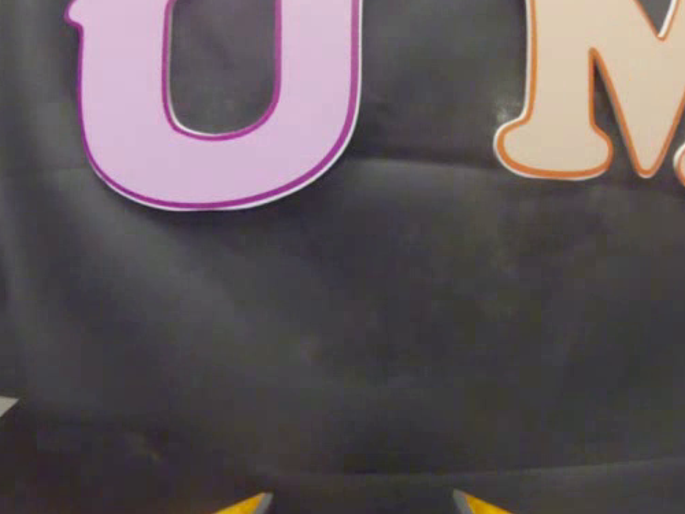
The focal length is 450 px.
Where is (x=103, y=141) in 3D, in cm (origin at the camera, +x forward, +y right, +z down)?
(35.4, -21.4, -12.7)

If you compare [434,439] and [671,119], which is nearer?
[671,119]

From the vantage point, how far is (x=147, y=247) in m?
0.39

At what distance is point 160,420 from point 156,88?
38.5cm

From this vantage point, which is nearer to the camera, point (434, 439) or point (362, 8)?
point (362, 8)

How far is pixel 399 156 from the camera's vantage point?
1.195 ft

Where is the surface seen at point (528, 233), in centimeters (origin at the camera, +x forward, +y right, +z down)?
(38.3, 16.6, -2.9)

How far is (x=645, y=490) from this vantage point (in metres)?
0.48

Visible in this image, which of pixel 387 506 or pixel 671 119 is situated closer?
pixel 671 119

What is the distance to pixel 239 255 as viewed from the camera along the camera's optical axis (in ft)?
1.28

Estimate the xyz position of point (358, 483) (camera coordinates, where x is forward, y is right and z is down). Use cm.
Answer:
(45.9, 1.5, 29.9)

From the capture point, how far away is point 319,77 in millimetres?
340

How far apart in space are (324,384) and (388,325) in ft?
0.31

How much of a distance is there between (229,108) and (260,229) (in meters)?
0.12

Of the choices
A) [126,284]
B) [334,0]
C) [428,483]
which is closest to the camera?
[334,0]

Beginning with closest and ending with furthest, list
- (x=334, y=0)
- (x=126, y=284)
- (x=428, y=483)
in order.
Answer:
(x=334, y=0), (x=126, y=284), (x=428, y=483)

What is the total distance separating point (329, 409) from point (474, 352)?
0.530 ft

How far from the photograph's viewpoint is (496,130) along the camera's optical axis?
35.5cm

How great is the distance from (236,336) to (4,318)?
0.28m

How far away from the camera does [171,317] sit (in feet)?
1.34

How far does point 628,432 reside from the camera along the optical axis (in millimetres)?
448

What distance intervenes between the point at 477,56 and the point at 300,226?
0.23 m

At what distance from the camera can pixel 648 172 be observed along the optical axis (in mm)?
363
